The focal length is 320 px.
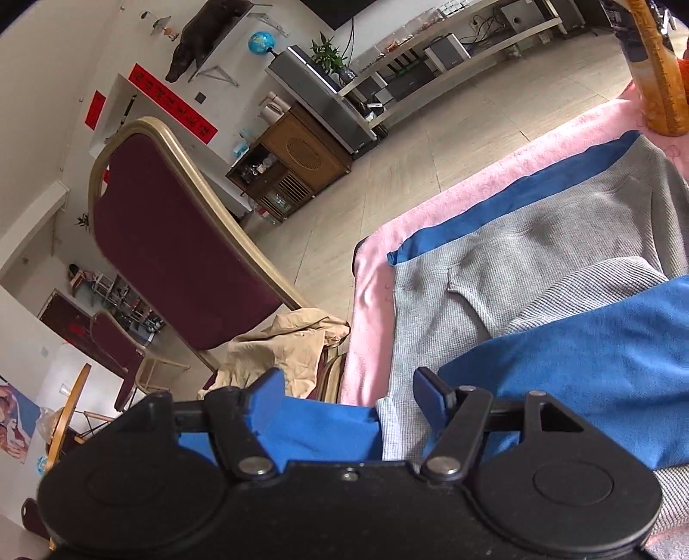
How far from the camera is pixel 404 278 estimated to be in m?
0.470

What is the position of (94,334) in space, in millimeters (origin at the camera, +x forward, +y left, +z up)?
(1906, 2028, -305)

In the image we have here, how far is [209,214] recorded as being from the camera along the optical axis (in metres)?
0.443

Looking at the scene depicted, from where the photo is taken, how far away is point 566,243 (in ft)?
1.007

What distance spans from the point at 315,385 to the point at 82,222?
4.795 metres

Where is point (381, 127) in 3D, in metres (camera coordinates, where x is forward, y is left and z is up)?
(2.155, -0.231, 1.270)

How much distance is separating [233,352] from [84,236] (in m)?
4.816

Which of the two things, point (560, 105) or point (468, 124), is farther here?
point (468, 124)

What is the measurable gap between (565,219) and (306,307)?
404 mm

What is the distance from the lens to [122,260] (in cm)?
55.7

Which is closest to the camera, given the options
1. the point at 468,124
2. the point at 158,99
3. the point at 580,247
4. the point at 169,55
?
the point at 580,247

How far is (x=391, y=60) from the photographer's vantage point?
163.8 cm

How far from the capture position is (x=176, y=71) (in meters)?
1.701

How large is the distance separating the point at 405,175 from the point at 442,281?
1.332 meters

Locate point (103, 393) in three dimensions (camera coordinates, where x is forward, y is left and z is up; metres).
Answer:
(2.605, 2.715, -1.063)

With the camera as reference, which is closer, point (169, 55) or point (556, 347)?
point (556, 347)

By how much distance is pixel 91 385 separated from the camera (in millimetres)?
2514

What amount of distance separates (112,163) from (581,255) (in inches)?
27.64

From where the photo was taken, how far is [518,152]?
45.7 cm

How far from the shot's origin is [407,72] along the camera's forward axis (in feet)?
5.808

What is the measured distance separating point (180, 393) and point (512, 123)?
275.4cm

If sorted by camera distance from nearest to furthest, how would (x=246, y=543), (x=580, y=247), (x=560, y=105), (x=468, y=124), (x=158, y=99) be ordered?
(x=246, y=543)
(x=580, y=247)
(x=560, y=105)
(x=468, y=124)
(x=158, y=99)

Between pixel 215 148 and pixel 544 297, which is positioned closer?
pixel 544 297
